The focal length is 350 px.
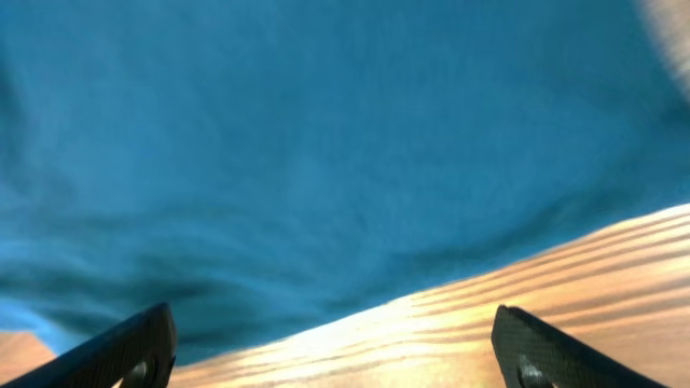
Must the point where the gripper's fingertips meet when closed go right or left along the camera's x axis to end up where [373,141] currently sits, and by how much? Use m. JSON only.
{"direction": "right", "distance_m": 0.021}

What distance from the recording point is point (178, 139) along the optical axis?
27.5 cm

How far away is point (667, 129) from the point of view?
0.593 ft

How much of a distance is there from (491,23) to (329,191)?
0.470 feet

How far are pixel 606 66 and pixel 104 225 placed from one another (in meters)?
0.42

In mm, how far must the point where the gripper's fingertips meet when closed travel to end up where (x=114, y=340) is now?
52

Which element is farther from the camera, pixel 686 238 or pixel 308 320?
pixel 308 320

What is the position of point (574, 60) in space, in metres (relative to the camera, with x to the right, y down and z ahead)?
(0.121, -0.069, 0.181)

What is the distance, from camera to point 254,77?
23.5 cm

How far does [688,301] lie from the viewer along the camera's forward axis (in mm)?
211

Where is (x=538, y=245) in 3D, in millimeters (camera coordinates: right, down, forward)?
(127, 34, 224)

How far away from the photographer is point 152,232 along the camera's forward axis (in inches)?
12.80

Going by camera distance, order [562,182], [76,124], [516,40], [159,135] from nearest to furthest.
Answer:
[516,40]
[562,182]
[159,135]
[76,124]

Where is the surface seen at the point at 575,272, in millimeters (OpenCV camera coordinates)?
(151, 51, 224)

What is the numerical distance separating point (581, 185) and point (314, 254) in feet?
0.62

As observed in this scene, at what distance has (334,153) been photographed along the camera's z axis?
241mm

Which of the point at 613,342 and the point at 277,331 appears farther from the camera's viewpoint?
the point at 277,331

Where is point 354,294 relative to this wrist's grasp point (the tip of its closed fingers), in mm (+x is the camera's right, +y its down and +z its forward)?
(10, 48, 190)

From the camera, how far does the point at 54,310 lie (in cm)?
43.2

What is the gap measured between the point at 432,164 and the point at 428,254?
0.07 m

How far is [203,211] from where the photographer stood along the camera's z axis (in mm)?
296

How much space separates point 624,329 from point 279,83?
281mm

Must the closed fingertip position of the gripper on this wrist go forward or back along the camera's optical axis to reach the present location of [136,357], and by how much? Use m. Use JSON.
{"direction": "back", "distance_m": 0.019}

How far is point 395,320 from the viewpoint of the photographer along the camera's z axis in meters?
0.28

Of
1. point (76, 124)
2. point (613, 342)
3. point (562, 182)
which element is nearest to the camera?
point (562, 182)

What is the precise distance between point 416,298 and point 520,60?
176mm

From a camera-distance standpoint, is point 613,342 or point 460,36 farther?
point 613,342
